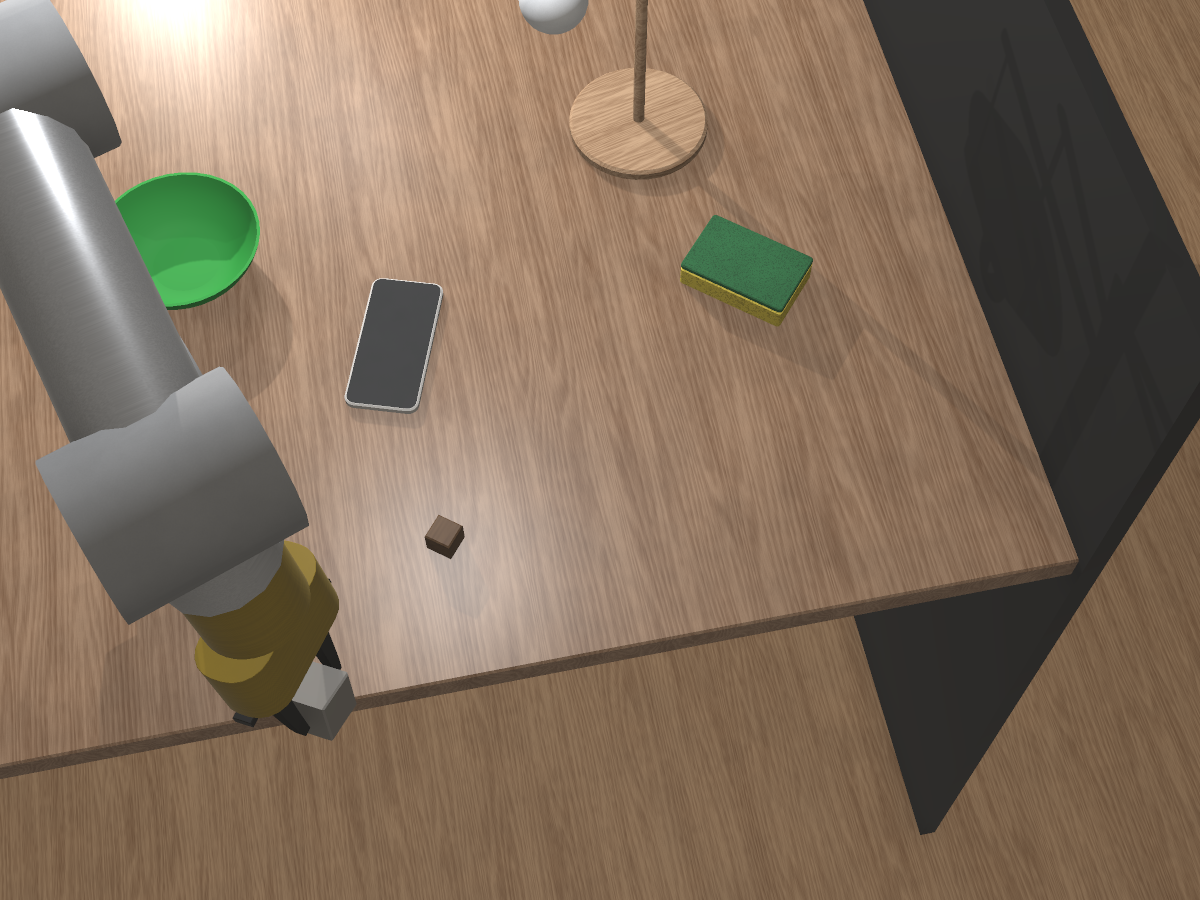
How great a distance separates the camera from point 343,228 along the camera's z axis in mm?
1588

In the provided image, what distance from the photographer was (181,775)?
7.139 feet

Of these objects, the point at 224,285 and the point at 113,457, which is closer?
the point at 113,457

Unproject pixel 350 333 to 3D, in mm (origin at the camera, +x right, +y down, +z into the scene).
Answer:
(-239, -112, 1527)

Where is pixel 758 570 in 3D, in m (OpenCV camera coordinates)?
(0.139, 0.106, 1.404)

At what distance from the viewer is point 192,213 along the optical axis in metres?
1.582

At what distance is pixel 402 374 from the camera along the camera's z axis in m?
1.495

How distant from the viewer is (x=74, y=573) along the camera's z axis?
1.405 m

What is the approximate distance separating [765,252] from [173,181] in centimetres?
58.4

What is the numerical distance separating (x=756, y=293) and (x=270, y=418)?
47.0 cm

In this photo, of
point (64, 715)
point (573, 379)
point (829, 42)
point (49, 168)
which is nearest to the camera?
point (49, 168)

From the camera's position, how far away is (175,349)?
0.899 meters

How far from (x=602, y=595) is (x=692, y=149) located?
0.495 meters

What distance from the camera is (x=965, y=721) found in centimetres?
183.4

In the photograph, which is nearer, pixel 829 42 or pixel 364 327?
pixel 364 327

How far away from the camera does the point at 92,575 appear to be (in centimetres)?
140.4

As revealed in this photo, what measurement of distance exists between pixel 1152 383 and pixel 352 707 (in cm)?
63.8

